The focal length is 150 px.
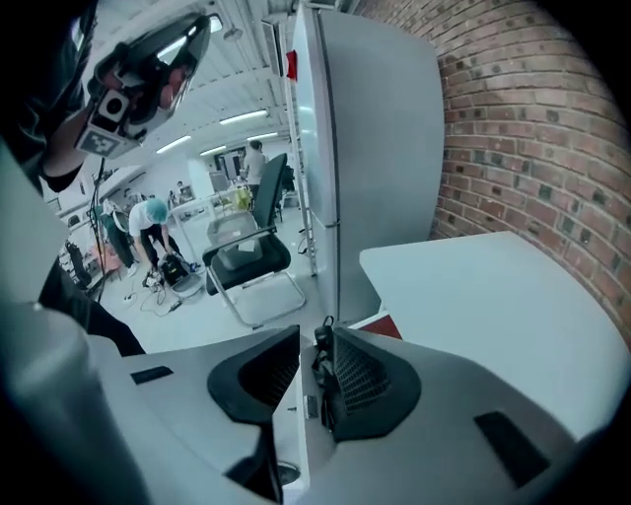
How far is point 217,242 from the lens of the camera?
0.617 meters

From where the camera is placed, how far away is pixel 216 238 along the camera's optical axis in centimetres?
62.4

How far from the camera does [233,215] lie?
0.947 meters

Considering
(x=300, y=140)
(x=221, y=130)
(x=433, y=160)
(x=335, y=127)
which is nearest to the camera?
(x=335, y=127)

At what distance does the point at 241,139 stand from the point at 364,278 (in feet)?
15.876

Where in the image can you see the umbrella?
(321, 380)

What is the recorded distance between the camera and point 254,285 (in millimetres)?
1309

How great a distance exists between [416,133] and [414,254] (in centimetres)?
51.0

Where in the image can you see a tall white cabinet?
[375,127]

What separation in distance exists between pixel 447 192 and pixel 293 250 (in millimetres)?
1490

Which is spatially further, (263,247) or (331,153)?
(263,247)

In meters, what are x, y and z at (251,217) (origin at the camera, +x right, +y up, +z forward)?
(-0.372, 0.210, 0.822)

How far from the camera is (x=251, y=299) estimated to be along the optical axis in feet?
3.879

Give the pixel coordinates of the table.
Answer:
(492, 287)

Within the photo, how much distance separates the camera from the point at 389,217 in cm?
56.7

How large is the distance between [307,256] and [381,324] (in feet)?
4.230

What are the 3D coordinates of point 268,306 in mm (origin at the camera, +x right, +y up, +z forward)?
(-369, -417, 1112)

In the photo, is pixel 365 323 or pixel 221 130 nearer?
pixel 365 323

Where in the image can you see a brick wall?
(532,127)

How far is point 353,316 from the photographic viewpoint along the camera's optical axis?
909 mm

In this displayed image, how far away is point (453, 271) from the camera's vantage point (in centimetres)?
20.1
